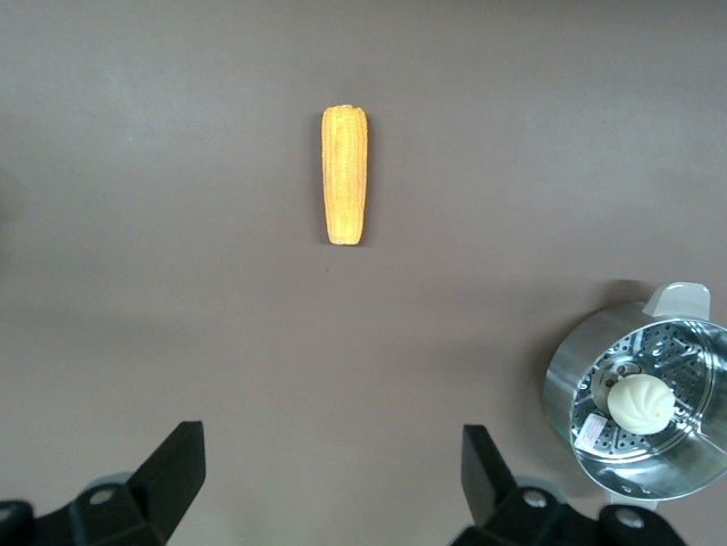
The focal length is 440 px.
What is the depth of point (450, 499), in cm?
62.6
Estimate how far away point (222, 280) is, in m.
0.550
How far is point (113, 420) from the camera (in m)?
0.583
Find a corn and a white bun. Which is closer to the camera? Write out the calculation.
Corn: at (343, 174), depth ~ 48.3 cm
White bun: at (641, 404), depth ~ 55.2 cm
Comparison: 48.3 < 55.2
Closer: corn
